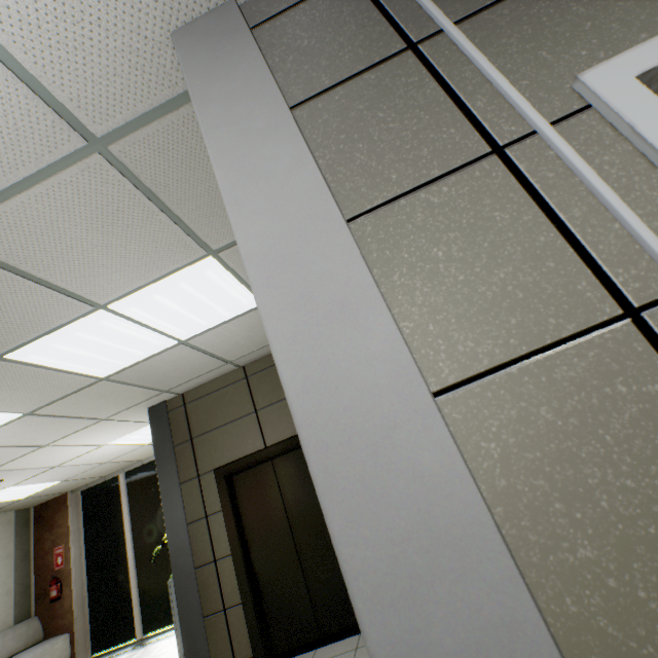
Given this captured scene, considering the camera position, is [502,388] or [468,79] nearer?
[502,388]

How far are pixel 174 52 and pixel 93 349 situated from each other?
2634mm

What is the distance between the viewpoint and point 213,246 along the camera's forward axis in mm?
2445

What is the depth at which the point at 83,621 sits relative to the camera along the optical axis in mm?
6852

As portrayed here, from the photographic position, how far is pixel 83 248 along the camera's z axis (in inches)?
81.3

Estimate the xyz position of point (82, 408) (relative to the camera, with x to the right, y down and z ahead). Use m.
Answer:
(-3.05, 0.99, 4.08)

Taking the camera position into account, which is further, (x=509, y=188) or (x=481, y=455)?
(x=509, y=188)

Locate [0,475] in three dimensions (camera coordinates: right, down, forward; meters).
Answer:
(-5.12, 2.28, 5.13)

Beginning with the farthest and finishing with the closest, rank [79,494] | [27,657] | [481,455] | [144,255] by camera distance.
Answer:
[79,494] > [27,657] > [144,255] > [481,455]

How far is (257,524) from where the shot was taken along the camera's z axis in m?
4.11

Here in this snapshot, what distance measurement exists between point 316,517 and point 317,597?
804mm

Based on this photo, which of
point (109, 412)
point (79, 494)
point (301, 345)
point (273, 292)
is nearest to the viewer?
point (301, 345)

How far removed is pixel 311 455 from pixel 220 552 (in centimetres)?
432

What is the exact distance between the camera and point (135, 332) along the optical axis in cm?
306

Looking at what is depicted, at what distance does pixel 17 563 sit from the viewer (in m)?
7.11

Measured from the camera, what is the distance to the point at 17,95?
1.33 m

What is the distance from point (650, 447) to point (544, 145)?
2.34ft

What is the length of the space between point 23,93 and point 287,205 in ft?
4.39

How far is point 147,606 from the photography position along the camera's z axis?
672 cm

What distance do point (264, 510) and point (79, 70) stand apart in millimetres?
4370

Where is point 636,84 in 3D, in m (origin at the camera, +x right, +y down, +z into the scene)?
(0.72, -0.57, 0.77)

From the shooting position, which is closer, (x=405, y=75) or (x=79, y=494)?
(x=405, y=75)

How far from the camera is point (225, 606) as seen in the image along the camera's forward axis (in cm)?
381
